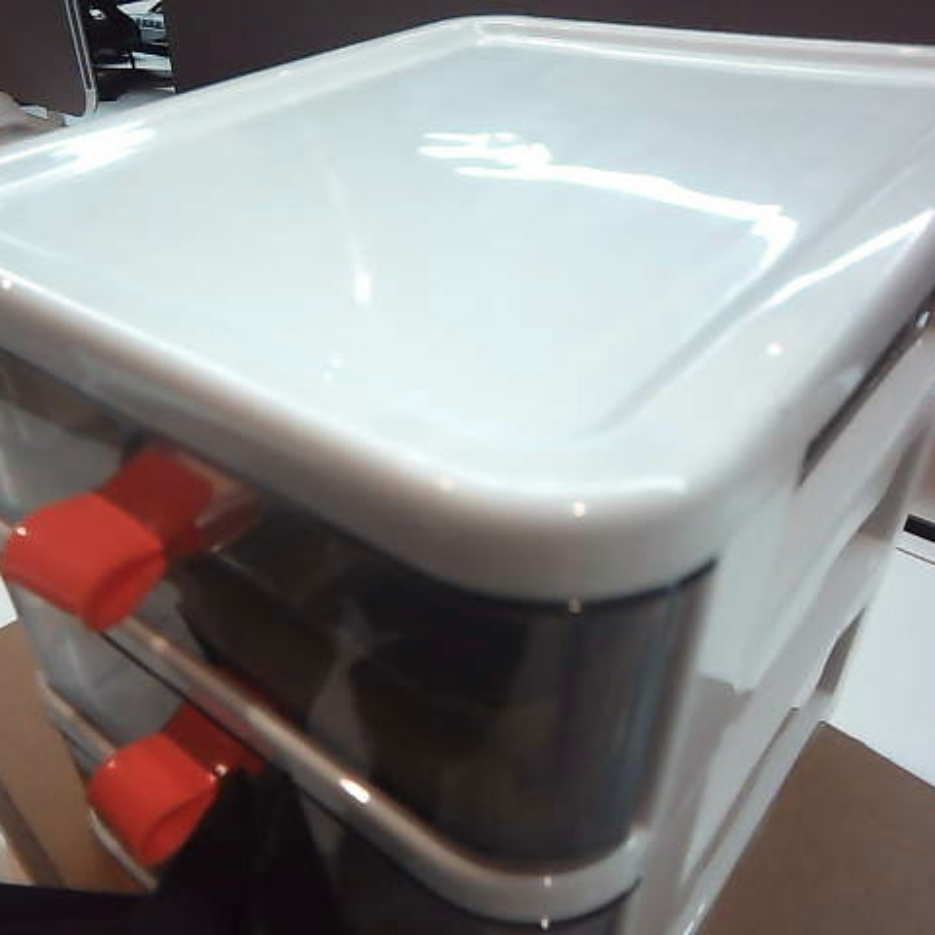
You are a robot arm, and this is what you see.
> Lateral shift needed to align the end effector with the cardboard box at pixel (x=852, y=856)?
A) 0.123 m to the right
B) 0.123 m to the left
A) 0.123 m to the right
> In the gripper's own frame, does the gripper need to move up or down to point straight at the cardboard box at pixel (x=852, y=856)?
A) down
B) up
A) down
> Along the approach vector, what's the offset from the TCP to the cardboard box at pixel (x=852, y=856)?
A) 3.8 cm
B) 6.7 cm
B) 6.7 cm
